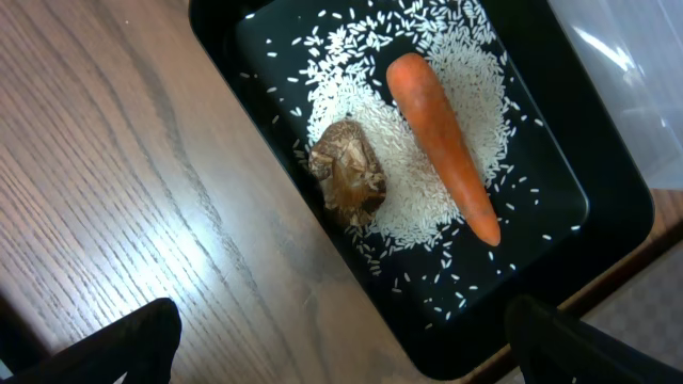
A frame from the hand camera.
find the forward offset of the smooth tapered orange carrot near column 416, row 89 from the fingertips along the gripper's pointing direction
(A) 0.60 m
(B) 0.29 m
(C) 0.14 m
Answer:
(C)
In which lateral direction, left or right, does the smooth tapered orange carrot sit relative to the gripper?
(A) right
(B) left
Answer:
(A)
Would the gripper still be short of the shallow black tray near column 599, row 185 after advancing 0.3 m in the direction it points?
(A) Yes
(B) No
Answer:
(B)
Give the horizontal offset in the image from the fingertips to the shallow black tray.
(A) 0.18 m right
(B) 0.18 m left
Answer:
(A)
